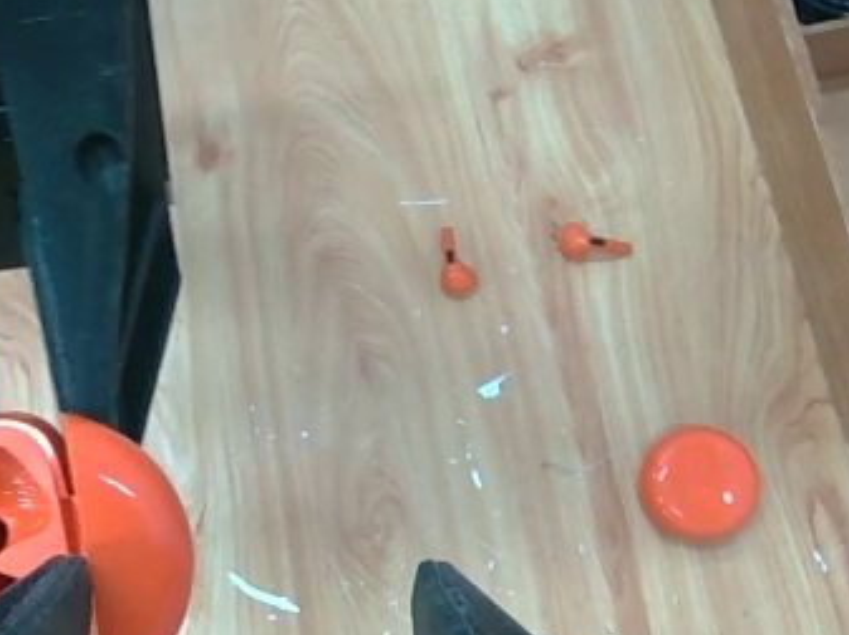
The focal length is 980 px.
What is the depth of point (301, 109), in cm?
46.8
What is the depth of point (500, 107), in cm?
46.5
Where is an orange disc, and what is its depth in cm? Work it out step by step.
Position in the image: (699, 474)
Edge pixels: (641, 485), (759, 485)
Apparent size = 759 − 641 = 118 px
Real size ≈ 4.8 cm
Distance = focal length × real size ÷ apparent size = 980 × 4.8 ÷ 118 = 39.9 cm
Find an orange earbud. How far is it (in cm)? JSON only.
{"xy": [578, 243], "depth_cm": 44.3}
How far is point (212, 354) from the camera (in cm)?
44.8
